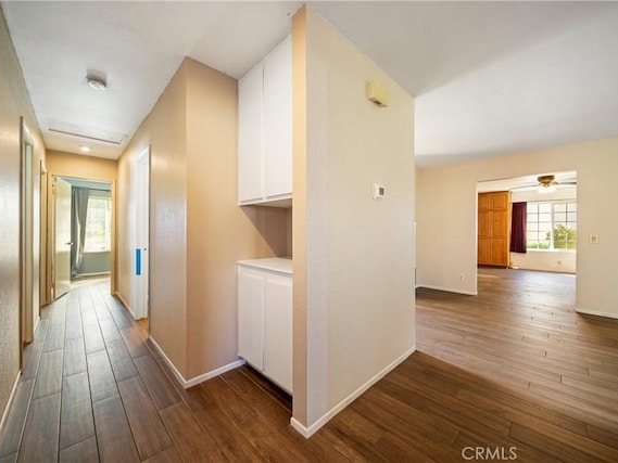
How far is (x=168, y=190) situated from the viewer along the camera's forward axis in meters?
2.13

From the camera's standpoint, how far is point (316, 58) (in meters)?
1.44

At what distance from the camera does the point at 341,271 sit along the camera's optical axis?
5.29 feet

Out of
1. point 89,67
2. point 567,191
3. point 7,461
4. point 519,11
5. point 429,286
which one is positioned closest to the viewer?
point 7,461

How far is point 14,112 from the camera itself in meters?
1.83

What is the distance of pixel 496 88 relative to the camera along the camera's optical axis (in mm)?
2293

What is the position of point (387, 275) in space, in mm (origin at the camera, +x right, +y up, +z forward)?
(651, -374, 2053)

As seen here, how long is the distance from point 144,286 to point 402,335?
3187mm

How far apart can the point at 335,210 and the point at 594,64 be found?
95.5 inches

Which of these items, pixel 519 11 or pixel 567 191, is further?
pixel 567 191

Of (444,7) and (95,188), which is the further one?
(95,188)

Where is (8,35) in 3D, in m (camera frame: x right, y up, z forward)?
(-2.00, 1.31, 1.58)

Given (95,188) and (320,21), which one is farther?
(95,188)

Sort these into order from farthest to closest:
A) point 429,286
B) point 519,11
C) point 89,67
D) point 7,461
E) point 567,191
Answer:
1. point 567,191
2. point 429,286
3. point 89,67
4. point 519,11
5. point 7,461

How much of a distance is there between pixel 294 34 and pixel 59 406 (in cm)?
286

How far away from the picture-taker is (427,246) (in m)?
5.19

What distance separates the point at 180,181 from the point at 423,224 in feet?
15.8

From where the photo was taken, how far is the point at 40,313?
128 inches

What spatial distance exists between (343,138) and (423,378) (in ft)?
6.44

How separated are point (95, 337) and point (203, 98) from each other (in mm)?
2774

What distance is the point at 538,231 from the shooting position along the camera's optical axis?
7801mm

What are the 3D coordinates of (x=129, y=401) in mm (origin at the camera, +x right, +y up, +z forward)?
(-1243, -1182, 1661)

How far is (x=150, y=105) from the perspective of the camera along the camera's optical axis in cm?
258
